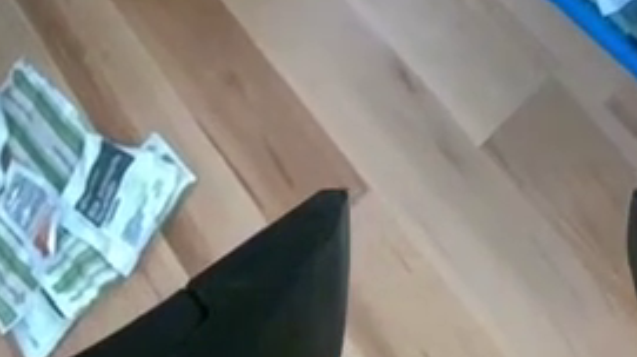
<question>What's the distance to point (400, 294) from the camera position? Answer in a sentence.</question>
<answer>That's 0.297 m.</answer>
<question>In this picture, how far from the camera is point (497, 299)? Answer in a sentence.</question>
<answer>I'd say 0.279 m.</answer>
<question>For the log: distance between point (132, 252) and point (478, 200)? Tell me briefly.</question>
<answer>0.159 m</answer>
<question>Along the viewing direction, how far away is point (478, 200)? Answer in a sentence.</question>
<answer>I'd say 0.285 m.</answer>
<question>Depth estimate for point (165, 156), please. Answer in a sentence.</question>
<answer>That's 0.357 m.</answer>
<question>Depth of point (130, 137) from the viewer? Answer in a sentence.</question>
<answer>That's 0.370 m.</answer>
